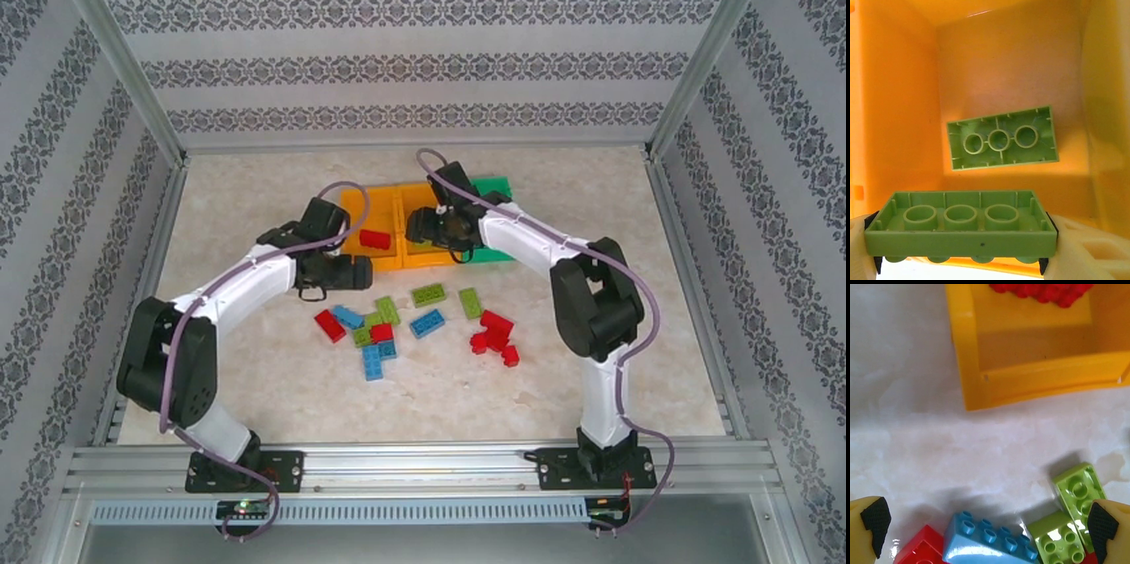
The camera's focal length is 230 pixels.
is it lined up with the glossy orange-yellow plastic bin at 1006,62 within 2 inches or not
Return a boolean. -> False
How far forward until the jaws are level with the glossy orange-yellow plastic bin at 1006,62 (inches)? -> Approx. 3.9 inches
